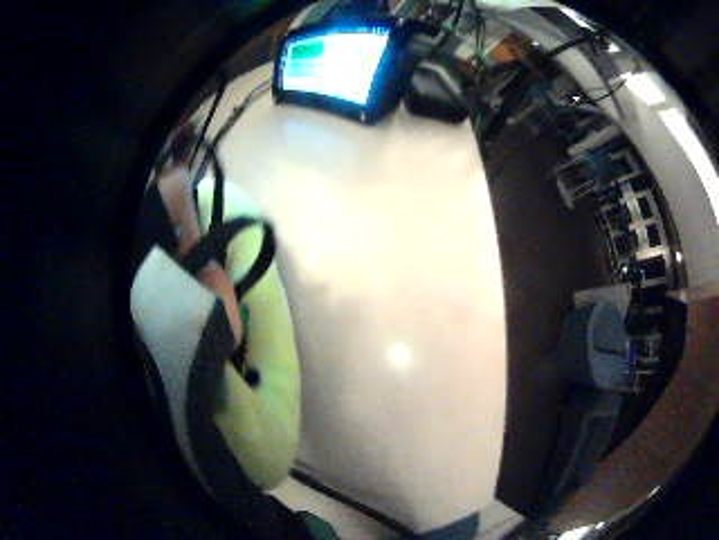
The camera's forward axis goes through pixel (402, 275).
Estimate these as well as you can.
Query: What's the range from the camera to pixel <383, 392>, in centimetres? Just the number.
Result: 8.3
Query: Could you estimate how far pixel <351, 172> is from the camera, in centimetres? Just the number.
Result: 10.6
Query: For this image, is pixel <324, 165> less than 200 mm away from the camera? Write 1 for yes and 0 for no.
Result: 1
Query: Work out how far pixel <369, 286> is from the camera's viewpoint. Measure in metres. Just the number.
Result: 0.094
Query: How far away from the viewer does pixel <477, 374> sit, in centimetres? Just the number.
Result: 9.2
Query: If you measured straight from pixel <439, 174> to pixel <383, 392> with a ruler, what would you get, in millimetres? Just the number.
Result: 153
